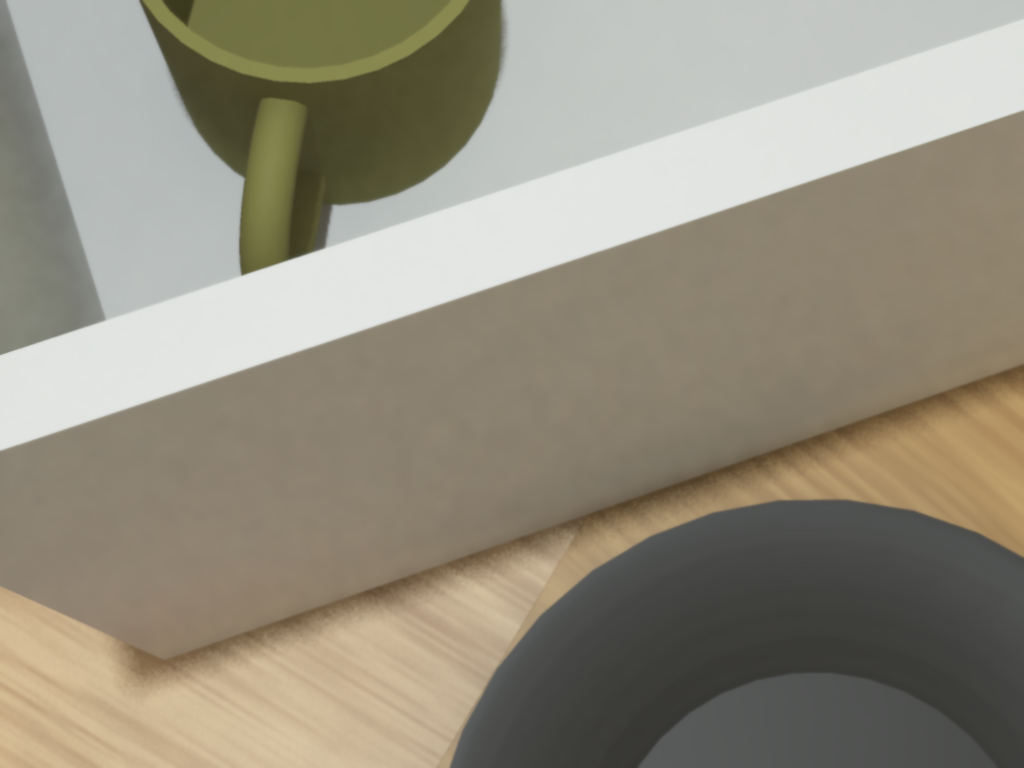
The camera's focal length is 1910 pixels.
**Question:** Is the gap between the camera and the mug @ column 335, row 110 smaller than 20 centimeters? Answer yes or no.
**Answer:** no

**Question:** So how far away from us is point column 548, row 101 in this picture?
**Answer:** 45 centimeters

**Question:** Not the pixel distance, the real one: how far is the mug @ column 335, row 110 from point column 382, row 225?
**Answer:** 6 centimeters

